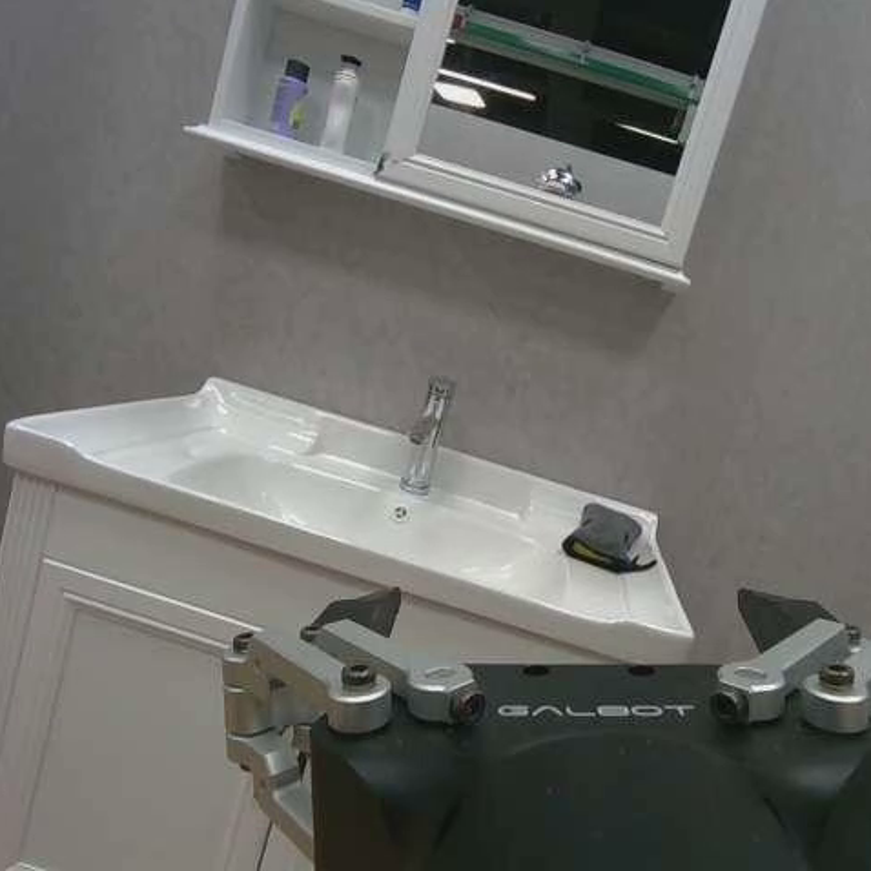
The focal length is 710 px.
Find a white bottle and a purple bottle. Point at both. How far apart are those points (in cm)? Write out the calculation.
White bottle: pixel (345, 92), depth ≈ 107.3 cm
Purple bottle: pixel (292, 86), depth ≈ 108.5 cm
Offset in the image plane ≈ 8.7 cm
Depth offset = 108.5 - 107.3 = 1.2 cm
Straight-line distance = √(offset in the image plane² + depth offset²) = √(8.7² + 1.2²) = 8.8 cm
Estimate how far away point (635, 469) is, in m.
1.21
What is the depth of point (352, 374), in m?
1.21
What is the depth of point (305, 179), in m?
1.17
